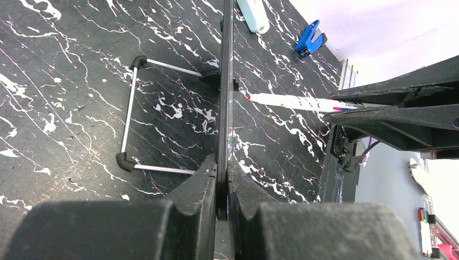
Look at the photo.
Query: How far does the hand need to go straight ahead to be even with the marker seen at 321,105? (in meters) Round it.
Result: 0.05 m
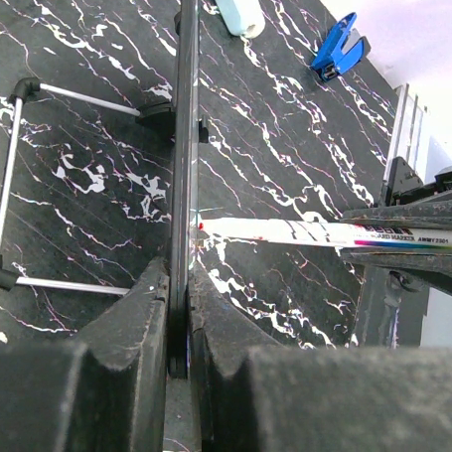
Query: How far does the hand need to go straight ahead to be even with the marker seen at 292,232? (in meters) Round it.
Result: 0.03 m
